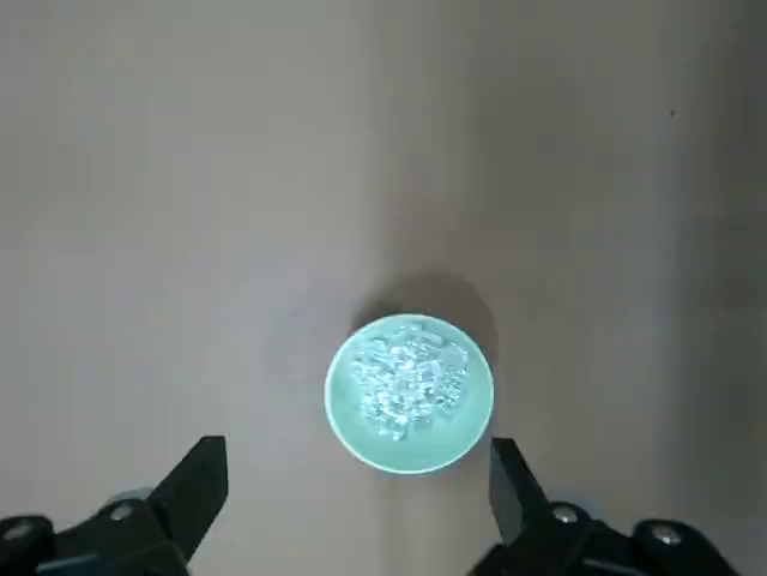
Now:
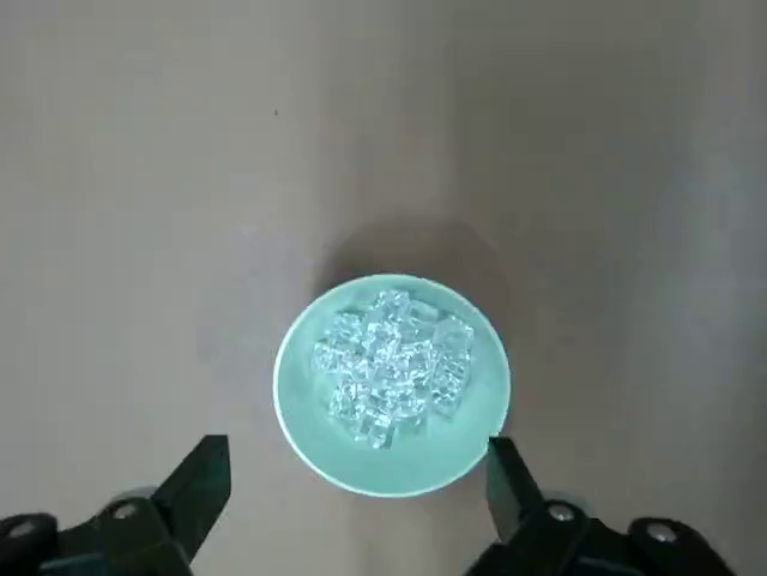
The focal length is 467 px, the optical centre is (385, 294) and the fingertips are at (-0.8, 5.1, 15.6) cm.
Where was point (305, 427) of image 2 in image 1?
[345, 423]
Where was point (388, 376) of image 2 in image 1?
[405, 386]
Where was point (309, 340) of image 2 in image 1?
[348, 359]
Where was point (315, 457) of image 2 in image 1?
[353, 444]
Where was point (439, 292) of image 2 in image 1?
[442, 326]
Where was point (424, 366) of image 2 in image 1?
[432, 379]
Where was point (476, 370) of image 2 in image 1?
[469, 382]
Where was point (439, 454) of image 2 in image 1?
[442, 443]
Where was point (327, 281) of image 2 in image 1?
[362, 316]
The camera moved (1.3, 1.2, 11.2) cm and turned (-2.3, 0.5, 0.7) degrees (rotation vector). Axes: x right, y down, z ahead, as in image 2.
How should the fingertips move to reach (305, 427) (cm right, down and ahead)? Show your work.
Same point in image 1: (345, 423)
Lens distortion: small
With the camera's turn undone = (345, 423) rotated by (2.3, -0.5, -0.7) degrees = (343, 404)
Disparity in x = 343 - 305 = 38 px
Pixels from centre = 343 - 385 = -42 px
Depth = (focal length · move right - pixels from centre · move ahead) / disparity = (467 · 1.3 - (-42) · 11.2) / 38 = (607.1 - (-470.4)) / 38 = 1077.5 / 38 = 28.4 cm
Right of the camera = (x - centre x) · depth / focal length = (305 - 385) · 28.4 / 467 = -4.9 cm
Down from the camera = (y - centre y) · depth / focal length = (427 - 294) · 28.4 / 467 = 8.1 cm
Offset = (right, down, depth) - fingertips = (-4.9, 8.1, 28.4) - (-0.8, 5.1, 15.6) = (-4.1, 3.0, 12.8) cm
Between the fingers? no
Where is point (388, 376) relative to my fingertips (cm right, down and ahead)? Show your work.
Same point in image 1: (405, 386)
Lens distortion: small
With the camera's turn undone = (405, 386) rotated by (2.3, -0.5, -0.7) degrees = (402, 366)
Disparity in x = 402 - 388 = 14 px
Pixels from centre = 402 - 385 = 17 px
Depth = (focal length · move right - pixels from centre · move ahead) / disparity = (467 · 1.3 - 17 · 11.2) / 14 = (607.1 - 190.4) / 14 = 416.7 / 14 = 29.8 cm
Right of the camera = (x - centre x) · depth / focal length = (388 - 385) · 29.8 / 467 = 0.2 cm
Down from the camera = (y - centre y) · depth / focal length = (376 - 294) · 29.8 / 467 = 5.2 cm
Offset = (right, down, depth) - fingertips = (0.2, 5.2, 29.8) - (-0.8, 5.1, 15.6) = (1.0, 0.1, 14.2) cm
Between the fingers? no
